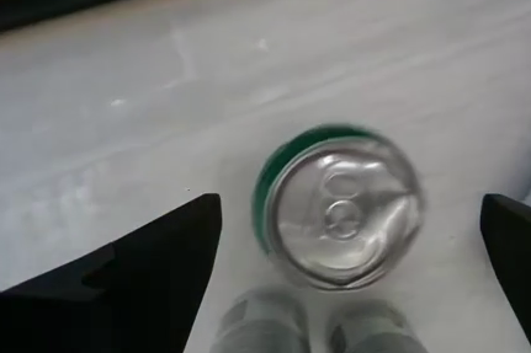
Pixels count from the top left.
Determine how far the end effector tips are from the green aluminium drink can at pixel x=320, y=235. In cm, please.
2.1 cm
